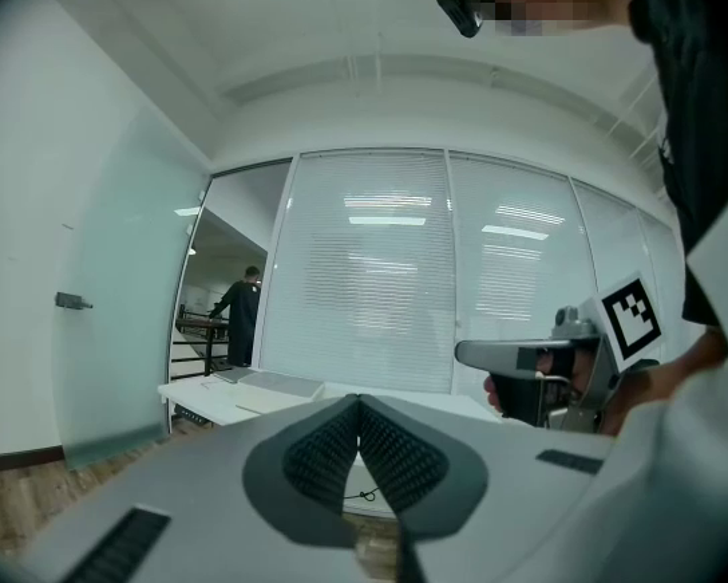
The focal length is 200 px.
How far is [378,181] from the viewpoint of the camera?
1.199m

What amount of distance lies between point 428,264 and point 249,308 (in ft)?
6.453

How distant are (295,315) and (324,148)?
120.2cm

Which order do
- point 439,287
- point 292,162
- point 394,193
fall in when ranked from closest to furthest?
point 439,287, point 394,193, point 292,162

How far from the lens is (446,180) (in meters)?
1.145

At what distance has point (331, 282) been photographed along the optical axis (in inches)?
43.12

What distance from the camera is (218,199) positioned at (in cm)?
173.9

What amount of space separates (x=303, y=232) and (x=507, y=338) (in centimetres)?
129.7

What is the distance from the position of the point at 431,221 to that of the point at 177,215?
1859 mm

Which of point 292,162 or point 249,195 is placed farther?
point 249,195

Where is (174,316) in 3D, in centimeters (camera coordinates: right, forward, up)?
(-151.0, 123.7, -20.3)

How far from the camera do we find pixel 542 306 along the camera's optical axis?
0.922 m

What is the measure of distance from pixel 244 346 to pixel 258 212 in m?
1.799

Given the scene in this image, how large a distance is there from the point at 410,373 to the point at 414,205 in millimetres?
930

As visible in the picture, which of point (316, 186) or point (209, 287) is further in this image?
point (209, 287)

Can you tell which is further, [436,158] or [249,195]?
[249,195]

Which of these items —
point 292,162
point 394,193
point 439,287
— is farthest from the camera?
point 292,162

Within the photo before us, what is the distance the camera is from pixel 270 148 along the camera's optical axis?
4.488 ft

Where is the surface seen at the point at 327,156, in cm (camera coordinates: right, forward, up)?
(-26.0, 130.1, 99.0)

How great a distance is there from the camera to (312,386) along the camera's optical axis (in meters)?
0.621

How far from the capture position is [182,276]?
51.05 inches

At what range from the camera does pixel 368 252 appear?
110.4 centimetres

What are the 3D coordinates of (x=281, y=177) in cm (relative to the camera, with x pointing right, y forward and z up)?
(-93.8, 204.8, 132.2)
